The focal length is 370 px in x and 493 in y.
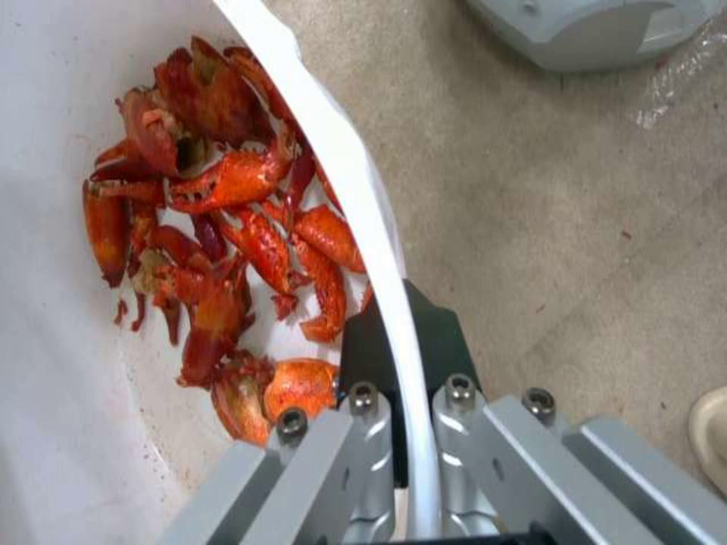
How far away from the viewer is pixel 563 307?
68.9 cm

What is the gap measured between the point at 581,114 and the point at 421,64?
12.73 inches

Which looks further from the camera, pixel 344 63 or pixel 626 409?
pixel 344 63

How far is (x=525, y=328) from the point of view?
0.71m

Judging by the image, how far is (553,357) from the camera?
2.272 ft

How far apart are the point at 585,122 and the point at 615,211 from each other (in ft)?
0.44

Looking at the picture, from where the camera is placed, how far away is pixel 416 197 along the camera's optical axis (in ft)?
2.61

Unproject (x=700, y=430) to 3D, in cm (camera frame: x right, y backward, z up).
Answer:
(54.5, -59.3, -18.7)

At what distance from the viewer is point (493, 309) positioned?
73.4 cm

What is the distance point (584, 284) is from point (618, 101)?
0.819 feet

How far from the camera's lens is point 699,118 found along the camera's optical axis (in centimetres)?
60.7

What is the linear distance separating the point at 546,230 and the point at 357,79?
477 mm

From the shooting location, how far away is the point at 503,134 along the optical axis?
28.86 inches

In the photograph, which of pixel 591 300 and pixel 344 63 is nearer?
pixel 591 300

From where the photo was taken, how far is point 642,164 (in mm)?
640

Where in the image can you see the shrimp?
[227, 242]

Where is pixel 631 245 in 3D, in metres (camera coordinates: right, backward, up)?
(0.476, -0.649, 0.039)
